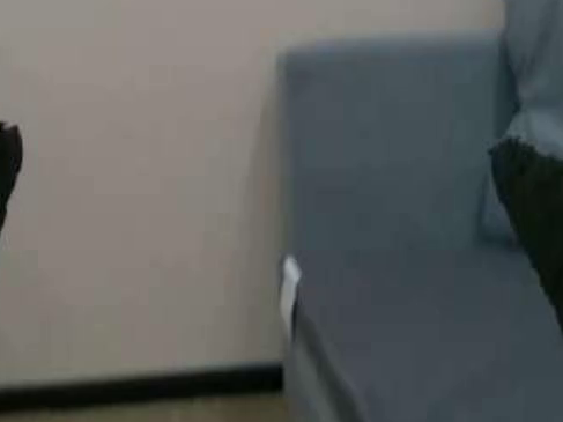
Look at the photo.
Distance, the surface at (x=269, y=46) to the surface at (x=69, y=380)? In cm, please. approx 70.5 centimeters
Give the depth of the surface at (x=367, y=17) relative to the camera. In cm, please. It's roughly 124.5 centimeters from the lens.
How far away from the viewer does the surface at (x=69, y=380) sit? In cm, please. Its depth is about 122.2 centimeters.
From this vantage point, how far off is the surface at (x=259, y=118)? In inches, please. Close to 48.4 inches.
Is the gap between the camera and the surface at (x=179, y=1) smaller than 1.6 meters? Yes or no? yes
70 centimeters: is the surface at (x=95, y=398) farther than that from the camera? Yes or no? yes
